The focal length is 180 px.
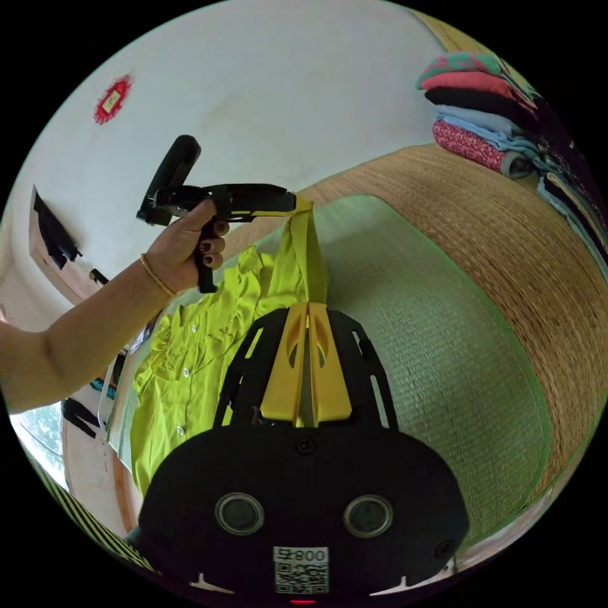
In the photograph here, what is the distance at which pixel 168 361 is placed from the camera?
38.7cm

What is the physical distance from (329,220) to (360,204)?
0.087m

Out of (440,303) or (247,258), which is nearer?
(440,303)

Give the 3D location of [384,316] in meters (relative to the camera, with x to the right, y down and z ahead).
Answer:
(0.094, 0.010, 0.206)

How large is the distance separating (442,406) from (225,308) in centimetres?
41.2

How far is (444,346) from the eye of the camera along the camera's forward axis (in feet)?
0.507

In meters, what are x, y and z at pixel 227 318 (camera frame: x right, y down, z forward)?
(-0.170, 0.021, 0.353)

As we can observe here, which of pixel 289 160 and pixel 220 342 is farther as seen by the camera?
pixel 289 160

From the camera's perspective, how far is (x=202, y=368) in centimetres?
30.9

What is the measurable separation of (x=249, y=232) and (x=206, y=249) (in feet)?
1.543

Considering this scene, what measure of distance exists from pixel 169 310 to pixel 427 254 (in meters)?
0.855

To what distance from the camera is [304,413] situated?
0.602 feet

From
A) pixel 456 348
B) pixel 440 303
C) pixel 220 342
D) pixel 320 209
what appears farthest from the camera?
pixel 320 209

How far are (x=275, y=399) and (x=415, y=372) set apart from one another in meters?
0.159

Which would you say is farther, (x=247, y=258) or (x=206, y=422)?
(x=247, y=258)

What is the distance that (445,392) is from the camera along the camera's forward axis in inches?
5.17

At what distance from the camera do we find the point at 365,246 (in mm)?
286

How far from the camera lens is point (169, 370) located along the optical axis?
371 mm

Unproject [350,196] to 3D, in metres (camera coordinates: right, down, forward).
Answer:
(0.115, -0.298, 0.409)

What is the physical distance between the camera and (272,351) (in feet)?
0.272

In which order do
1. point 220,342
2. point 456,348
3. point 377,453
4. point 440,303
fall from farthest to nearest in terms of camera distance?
point 220,342 > point 440,303 > point 456,348 > point 377,453

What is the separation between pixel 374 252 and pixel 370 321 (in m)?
0.127

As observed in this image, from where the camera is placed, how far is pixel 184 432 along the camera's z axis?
234mm
